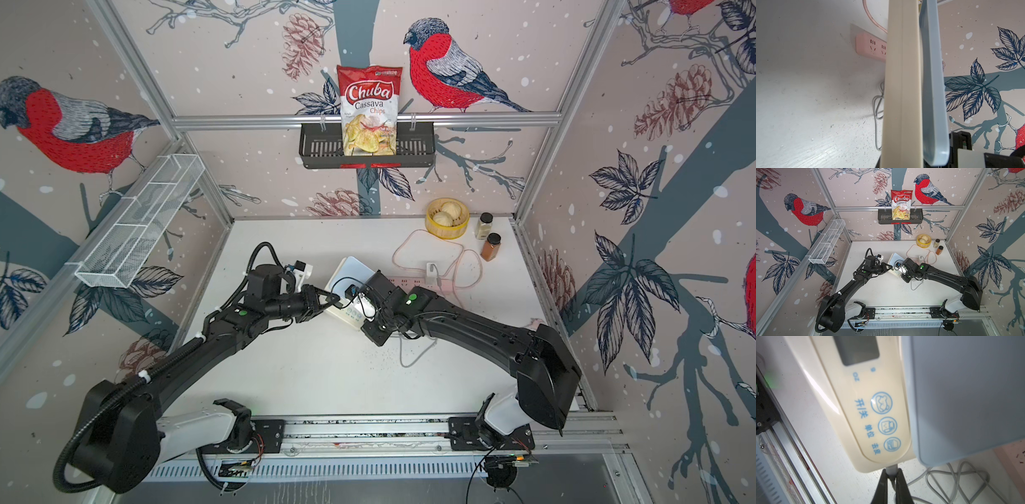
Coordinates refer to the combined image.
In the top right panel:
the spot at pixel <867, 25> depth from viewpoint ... 33 centimeters.
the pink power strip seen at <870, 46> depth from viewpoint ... 29 centimeters.
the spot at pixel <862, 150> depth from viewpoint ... 29 centimeters.
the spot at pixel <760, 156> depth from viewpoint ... 15 centimeters.
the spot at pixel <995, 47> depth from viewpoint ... 58 centimeters.
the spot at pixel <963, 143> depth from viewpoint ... 16 centimeters.
